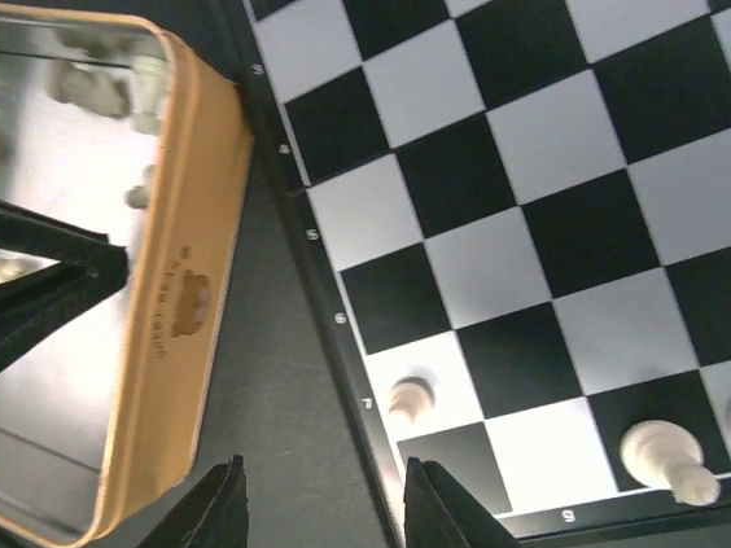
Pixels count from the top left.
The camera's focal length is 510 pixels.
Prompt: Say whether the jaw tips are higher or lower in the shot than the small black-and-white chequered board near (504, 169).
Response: lower

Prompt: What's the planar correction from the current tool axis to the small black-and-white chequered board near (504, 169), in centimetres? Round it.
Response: right 6 centimetres, then up 4 centimetres

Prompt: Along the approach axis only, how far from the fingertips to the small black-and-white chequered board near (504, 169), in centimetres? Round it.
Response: 9 centimetres

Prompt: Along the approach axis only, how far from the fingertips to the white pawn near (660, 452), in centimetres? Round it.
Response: 4 centimetres

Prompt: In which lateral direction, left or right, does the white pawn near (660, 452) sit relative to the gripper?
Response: right

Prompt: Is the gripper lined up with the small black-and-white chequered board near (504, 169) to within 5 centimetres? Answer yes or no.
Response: no

